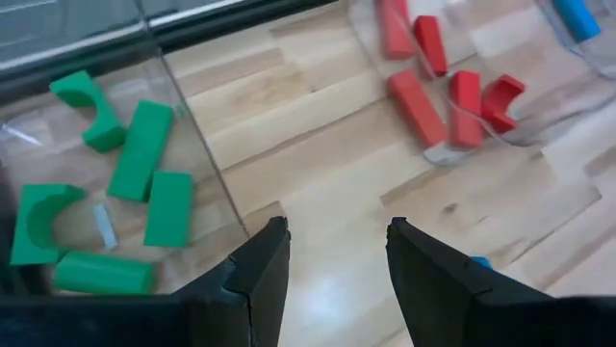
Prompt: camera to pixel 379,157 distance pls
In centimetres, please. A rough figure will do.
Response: About 34 centimetres.

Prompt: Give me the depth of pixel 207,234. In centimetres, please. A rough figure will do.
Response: About 28 centimetres.

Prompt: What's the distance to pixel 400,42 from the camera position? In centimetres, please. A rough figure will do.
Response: About 35 centimetres.

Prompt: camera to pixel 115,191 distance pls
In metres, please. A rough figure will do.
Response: About 0.26 metres.

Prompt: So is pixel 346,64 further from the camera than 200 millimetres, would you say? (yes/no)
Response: Yes.

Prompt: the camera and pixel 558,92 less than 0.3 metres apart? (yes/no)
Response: No.

